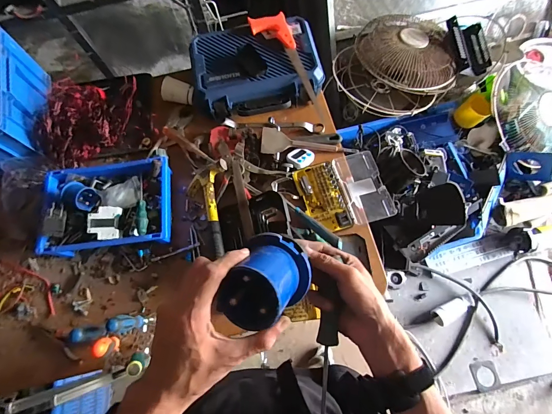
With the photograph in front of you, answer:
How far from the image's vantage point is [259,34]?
86.0cm

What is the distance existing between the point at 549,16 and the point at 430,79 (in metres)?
1.067

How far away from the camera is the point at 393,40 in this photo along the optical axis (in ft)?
4.023

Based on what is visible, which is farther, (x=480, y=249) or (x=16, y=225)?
(x=480, y=249)

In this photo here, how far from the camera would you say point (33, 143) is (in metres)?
0.828

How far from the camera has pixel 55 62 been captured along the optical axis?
3.892 feet

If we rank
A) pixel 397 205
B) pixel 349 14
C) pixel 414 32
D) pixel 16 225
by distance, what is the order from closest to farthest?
1. pixel 16 225
2. pixel 397 205
3. pixel 414 32
4. pixel 349 14

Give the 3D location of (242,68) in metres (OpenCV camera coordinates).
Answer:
(-0.091, -0.373, 0.818)

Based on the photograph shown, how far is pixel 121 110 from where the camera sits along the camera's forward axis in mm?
863

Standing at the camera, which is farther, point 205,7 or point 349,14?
point 349,14

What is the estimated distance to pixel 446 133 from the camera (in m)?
1.259

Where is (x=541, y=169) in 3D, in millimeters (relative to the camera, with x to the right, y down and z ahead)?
(1081, -153, 1224)

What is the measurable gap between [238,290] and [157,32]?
125.4 cm

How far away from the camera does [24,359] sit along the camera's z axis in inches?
28.80

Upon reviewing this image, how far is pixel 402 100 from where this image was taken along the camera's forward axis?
1.293m

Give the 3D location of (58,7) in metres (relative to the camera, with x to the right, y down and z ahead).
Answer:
(-0.583, -0.535, 0.820)

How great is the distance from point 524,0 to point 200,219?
2.004 metres

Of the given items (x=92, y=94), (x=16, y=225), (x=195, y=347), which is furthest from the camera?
(x=92, y=94)

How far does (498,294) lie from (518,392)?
0.395m

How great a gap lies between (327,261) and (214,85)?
0.634 metres

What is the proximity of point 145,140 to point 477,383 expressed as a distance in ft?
5.264

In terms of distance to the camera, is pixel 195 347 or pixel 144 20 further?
pixel 144 20

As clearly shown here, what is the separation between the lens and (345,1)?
1373 mm
